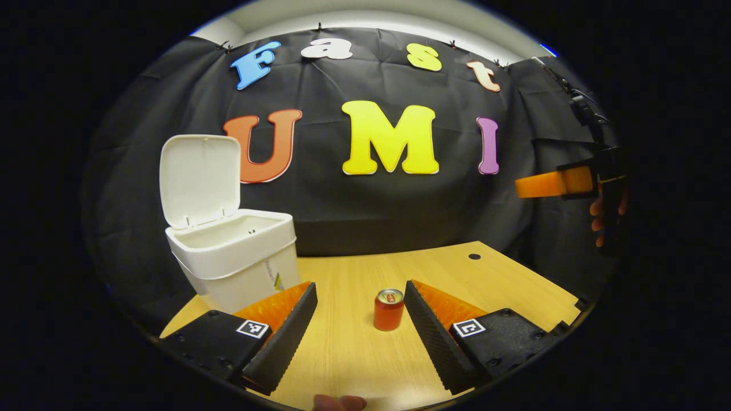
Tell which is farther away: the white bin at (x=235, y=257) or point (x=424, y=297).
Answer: white bin at (x=235, y=257)
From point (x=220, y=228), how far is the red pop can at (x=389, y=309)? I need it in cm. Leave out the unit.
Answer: 38.8
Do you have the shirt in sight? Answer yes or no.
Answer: no
